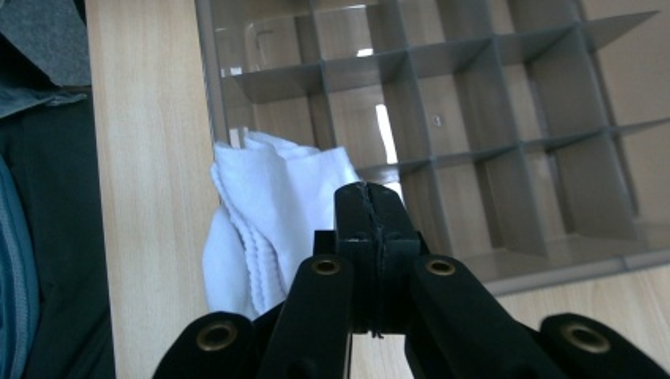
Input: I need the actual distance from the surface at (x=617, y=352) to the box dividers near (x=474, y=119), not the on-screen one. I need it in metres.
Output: Roughly 0.238 m
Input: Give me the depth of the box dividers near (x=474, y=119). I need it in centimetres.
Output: Roughly 26.6 cm
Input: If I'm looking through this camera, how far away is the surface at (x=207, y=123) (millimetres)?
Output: Roughly 263 mm
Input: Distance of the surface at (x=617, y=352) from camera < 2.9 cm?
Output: No
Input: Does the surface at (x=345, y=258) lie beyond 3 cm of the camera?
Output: Yes
